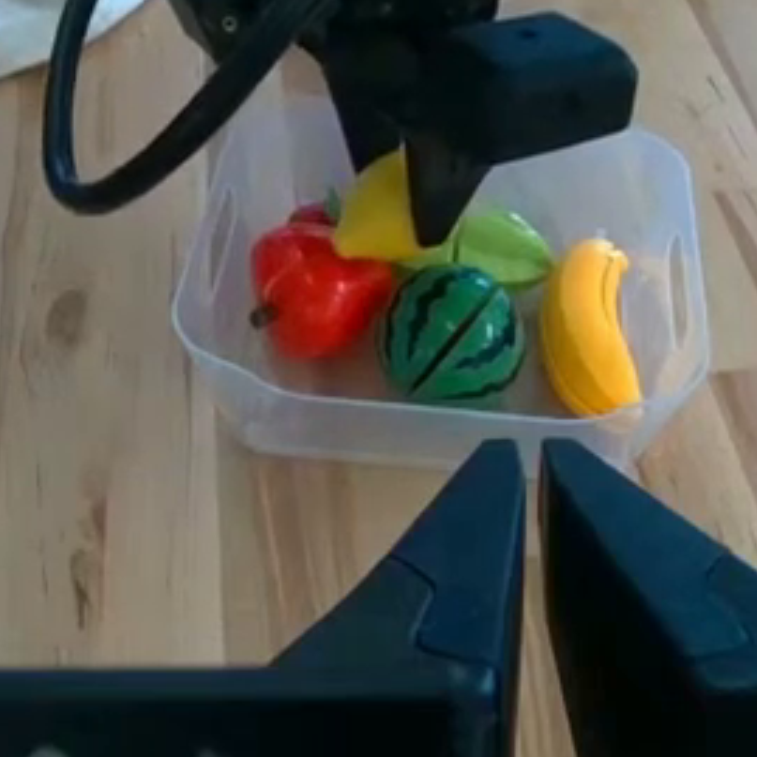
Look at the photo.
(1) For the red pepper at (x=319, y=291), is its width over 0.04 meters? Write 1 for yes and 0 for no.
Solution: 1
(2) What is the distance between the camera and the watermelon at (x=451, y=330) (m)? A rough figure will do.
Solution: About 0.38 meters.
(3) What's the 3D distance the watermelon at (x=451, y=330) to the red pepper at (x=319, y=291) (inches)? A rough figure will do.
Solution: About 2 inches.
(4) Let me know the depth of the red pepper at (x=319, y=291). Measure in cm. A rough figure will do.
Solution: About 38 centimeters.
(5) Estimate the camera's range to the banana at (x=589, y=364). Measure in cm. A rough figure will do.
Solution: About 39 centimeters.
